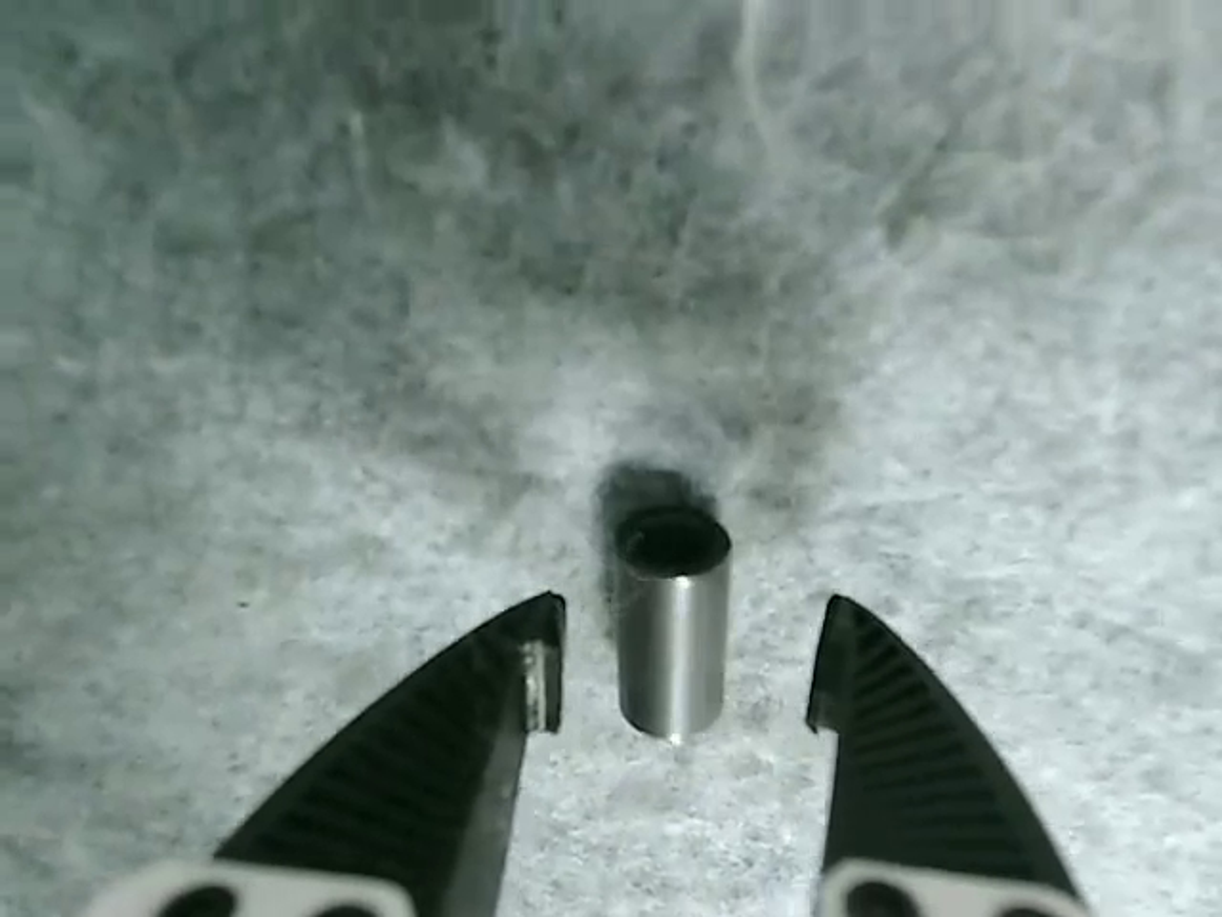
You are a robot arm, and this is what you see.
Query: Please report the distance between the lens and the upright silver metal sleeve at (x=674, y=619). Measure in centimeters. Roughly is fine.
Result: about 13 centimeters
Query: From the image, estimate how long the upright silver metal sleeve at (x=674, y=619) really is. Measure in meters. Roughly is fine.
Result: about 0.04 meters
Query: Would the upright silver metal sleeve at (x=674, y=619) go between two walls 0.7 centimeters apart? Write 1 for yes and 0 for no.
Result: 0
